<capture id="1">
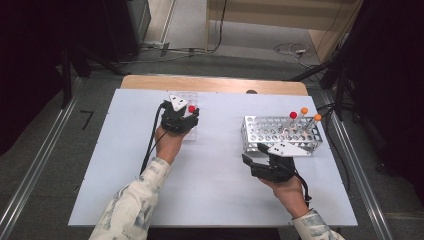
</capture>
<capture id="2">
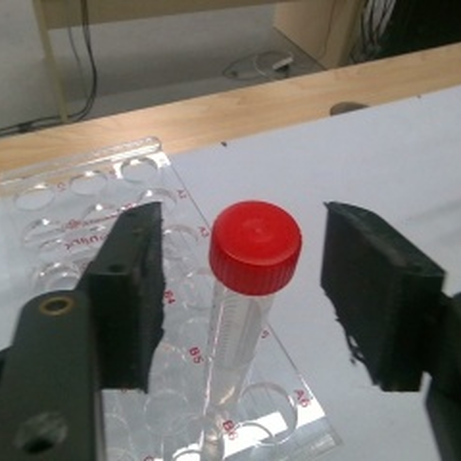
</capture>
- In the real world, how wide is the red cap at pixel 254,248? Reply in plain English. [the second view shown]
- Around 2.0 centimetres, I'd say.
